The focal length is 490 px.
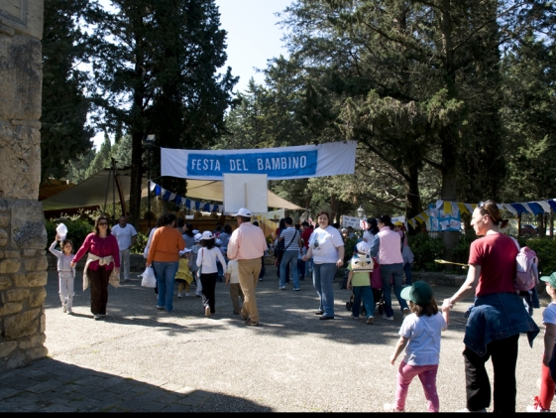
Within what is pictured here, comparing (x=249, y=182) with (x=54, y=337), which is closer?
(x=54, y=337)

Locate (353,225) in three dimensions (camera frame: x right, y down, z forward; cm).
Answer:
(484, 108, 3157)

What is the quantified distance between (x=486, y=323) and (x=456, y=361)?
2.27 metres

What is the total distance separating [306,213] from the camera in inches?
1391

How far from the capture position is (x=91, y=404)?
4066 mm

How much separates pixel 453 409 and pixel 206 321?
4567 millimetres

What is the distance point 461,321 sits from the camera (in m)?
8.06

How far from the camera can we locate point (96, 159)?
79.4m

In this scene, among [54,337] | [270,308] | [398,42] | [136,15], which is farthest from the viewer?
[136,15]

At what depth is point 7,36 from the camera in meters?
4.93

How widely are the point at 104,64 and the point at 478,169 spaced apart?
1427 centimetres

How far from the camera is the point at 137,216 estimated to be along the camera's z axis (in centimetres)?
1937

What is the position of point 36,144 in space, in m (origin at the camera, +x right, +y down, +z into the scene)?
(-2.62, -0.70, 5.26)

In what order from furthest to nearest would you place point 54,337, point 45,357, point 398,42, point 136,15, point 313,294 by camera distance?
1. point 136,15
2. point 398,42
3. point 313,294
4. point 54,337
5. point 45,357

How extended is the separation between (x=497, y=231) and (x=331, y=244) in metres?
4.15

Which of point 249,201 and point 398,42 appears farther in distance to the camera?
point 398,42

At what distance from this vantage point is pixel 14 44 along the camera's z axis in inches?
197

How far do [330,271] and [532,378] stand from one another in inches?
138

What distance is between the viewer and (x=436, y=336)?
390 cm

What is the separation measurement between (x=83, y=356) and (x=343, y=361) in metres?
2.97

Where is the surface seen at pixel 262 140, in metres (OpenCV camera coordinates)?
(-1.51, -6.50, 46.40)

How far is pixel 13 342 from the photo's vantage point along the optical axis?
16.1 ft

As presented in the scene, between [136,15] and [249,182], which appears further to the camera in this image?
[136,15]
